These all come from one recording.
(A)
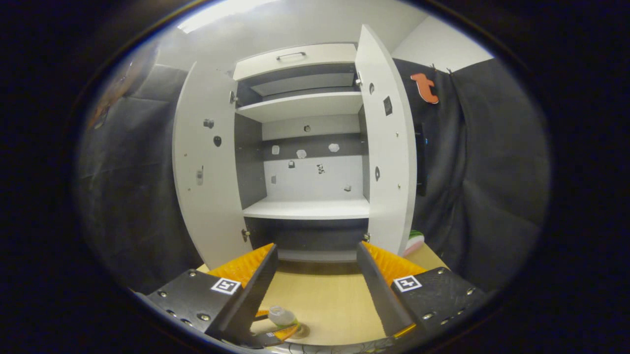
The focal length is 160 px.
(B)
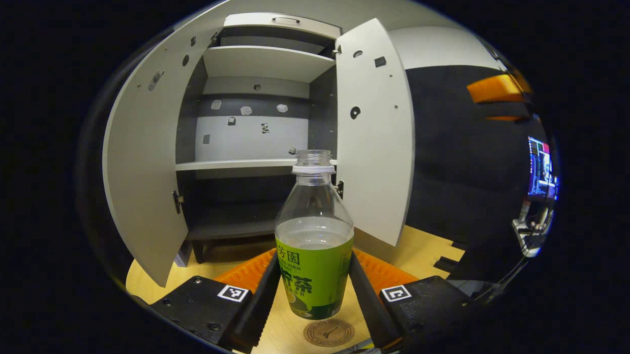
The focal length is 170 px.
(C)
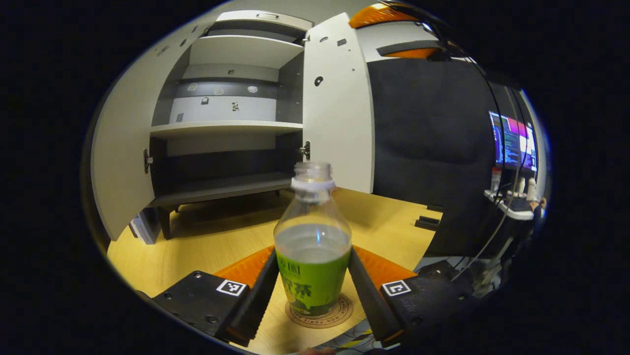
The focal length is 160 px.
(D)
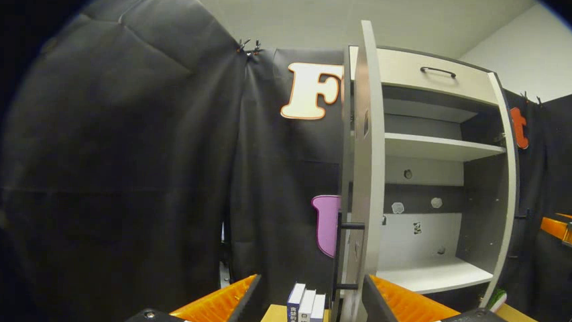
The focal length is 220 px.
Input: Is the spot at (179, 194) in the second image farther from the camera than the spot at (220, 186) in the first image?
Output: no
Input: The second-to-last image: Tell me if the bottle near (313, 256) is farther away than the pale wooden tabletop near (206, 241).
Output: no
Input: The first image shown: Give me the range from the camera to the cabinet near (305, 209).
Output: approx. 25.2 in
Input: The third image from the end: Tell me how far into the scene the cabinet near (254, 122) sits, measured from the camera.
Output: approx. 24.2 in
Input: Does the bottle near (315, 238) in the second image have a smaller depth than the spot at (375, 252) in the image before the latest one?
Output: yes
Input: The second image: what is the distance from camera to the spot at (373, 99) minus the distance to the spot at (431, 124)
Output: approx. -20.6 in
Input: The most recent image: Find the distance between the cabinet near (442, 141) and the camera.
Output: approx. 17.8 in
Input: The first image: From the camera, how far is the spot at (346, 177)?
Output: approx. 30.8 in
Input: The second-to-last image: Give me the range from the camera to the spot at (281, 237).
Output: approx. 4.0 in
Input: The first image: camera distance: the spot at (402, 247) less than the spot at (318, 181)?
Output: yes
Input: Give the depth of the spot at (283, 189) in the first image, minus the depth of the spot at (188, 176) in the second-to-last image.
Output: 14.4 in
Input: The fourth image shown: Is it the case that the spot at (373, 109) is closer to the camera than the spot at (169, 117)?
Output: yes
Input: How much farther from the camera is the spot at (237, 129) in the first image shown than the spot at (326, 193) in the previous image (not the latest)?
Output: 17.2 in
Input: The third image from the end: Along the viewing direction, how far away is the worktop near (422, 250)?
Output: approx. 17.1 in
